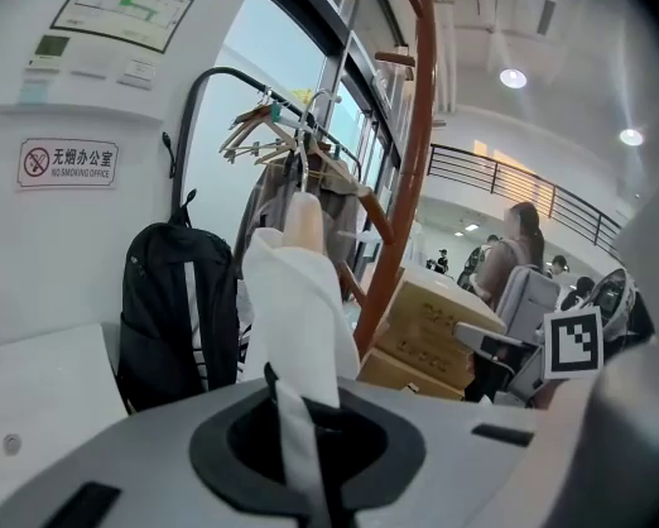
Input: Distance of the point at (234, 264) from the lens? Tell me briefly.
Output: The point at (234, 264) sits about 0.480 metres away.
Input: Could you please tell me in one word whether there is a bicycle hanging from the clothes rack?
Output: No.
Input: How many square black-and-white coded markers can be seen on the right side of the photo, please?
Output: Just one marker.
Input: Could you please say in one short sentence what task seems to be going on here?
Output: The gripper seems to be handling a piece of white material near a clothes rack.
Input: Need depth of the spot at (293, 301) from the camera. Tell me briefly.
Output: It's roughly 0.085 metres from the lens.
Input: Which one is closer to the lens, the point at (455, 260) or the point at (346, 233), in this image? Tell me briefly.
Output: The point at (346, 233), by the look of it.
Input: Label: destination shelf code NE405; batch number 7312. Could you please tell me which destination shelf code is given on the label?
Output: The destination shelf code is NE405.
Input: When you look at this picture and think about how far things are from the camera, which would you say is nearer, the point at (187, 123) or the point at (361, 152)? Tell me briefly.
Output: Closer: the point at (187, 123)
